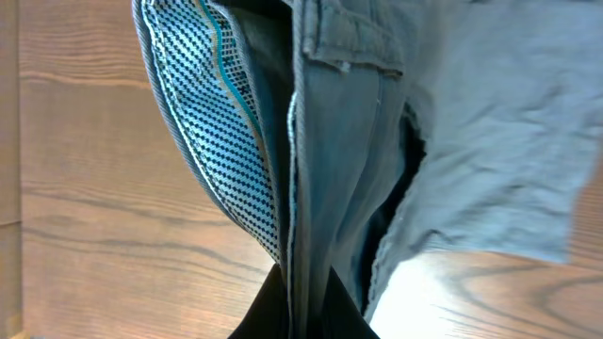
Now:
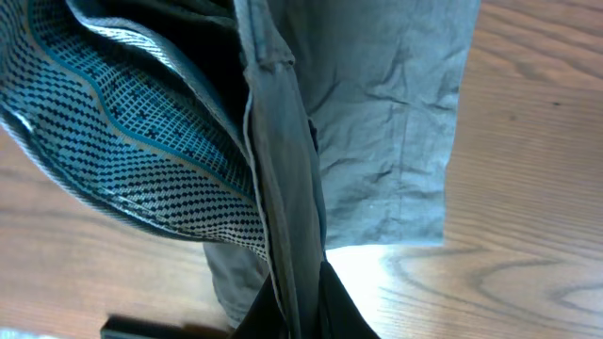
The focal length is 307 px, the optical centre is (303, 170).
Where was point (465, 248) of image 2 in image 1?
[522, 264]
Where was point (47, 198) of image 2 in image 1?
[167, 232]
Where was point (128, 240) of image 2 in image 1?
[224, 267]
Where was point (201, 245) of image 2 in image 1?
hidden
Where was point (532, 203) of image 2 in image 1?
[577, 218]
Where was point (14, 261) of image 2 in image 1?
[133, 287]
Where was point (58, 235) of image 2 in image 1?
[170, 264]
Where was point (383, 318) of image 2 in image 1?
out of view
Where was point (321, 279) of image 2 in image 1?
on the gripper
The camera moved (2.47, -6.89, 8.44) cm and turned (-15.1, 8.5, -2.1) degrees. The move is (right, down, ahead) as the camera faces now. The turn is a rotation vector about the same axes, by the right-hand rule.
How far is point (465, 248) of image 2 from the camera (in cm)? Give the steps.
In image 1: (522, 264)
Lens distortion: small
Without the rotation = (522, 264) rotated by (15.1, -8.5, 2.1) degrees = (450, 182)
Disparity in y = 182 − 248 = -66 px
Pixels from centre = 182 − 170 = 12 px
Depth = (focal length × move down − pixels from centre × move ahead) / disparity = (307 × (-6.89) − 12 × 8.44) / (-66) = (-2115.23 − 101.28) / (-66) = -2216.51 / (-66) = 33.6 cm
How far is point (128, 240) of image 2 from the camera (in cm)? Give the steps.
In image 1: (224, 267)
Lens distortion: small
Without the rotation = (224, 267) rotated by (15.1, -8.5, 2.1) degrees = (176, 182)
Disparity in y = 182 − 240 = -58 px
Pixels from centre = 182 − 170 = 12 px
Depth = (focal length × move down − pixels from centre × move ahead) / disparity = (307 × (-6.89) − 12 × 8.44) / (-58) = (-2115.23 − 101.28) / (-58) = -2216.51 / (-58) = 38.2 cm
